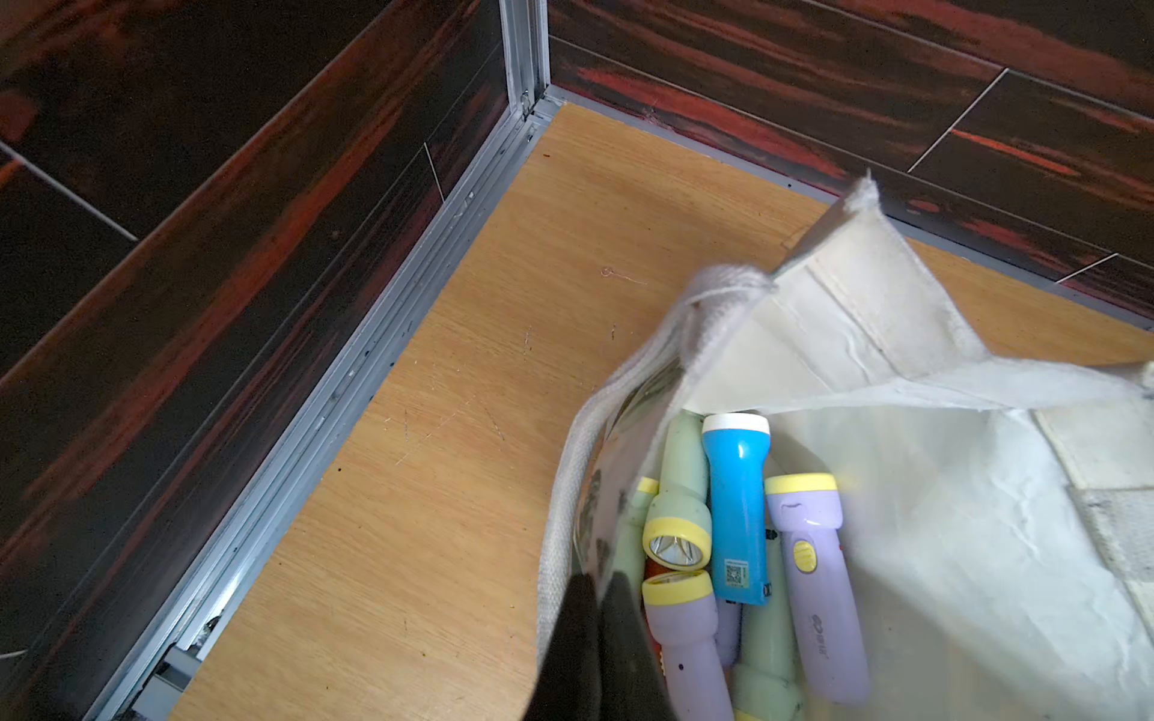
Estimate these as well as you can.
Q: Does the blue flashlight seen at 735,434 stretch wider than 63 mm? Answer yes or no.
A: no
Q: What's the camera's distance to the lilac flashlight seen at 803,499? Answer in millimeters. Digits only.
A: 234
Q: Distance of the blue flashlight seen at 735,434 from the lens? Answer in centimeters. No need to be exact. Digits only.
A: 23
